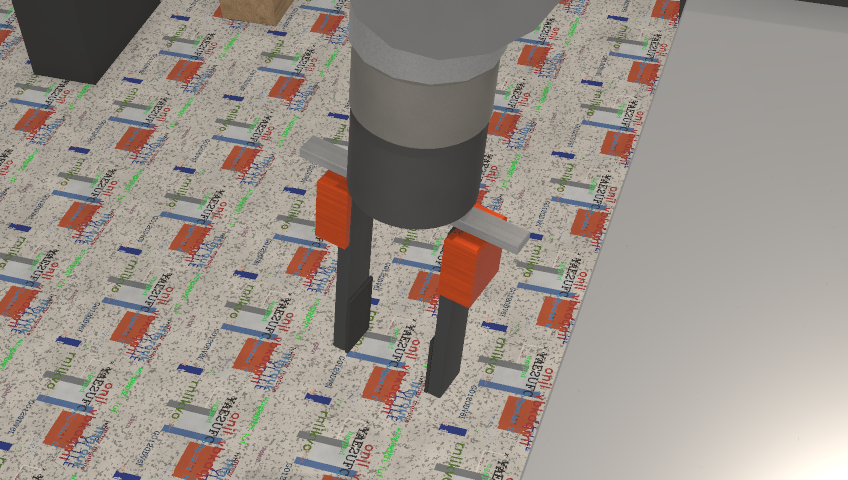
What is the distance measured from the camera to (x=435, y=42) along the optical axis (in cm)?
56.8

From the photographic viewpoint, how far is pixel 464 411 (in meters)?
2.24

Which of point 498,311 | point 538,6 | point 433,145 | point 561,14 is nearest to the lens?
point 538,6

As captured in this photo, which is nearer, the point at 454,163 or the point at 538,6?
the point at 538,6

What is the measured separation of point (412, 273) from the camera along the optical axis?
97.01 inches

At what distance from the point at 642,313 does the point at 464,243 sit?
0.48 metres

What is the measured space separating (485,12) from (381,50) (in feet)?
0.19

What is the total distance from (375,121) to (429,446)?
5.266 feet

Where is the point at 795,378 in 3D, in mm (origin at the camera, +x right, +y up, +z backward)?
(281, -105, -1075)

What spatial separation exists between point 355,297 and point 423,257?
1.73 metres

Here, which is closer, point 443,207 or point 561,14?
point 443,207

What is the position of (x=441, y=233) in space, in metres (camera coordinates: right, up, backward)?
(0.031, 0.012, -2.532)

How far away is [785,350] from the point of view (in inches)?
43.15

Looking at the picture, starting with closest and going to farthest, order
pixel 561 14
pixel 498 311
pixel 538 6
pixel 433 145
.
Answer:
pixel 538 6
pixel 433 145
pixel 498 311
pixel 561 14

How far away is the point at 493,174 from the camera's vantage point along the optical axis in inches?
103.89

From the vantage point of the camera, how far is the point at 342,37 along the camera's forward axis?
9.762ft

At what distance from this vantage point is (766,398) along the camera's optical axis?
3.488 ft

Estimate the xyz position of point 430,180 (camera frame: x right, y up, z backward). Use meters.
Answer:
(0.003, 0.027, -0.647)

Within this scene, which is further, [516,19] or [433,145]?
[433,145]

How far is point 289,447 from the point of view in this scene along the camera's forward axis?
220.5cm

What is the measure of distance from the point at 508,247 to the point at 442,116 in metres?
0.09

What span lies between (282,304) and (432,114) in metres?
1.83

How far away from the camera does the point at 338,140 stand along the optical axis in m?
2.73
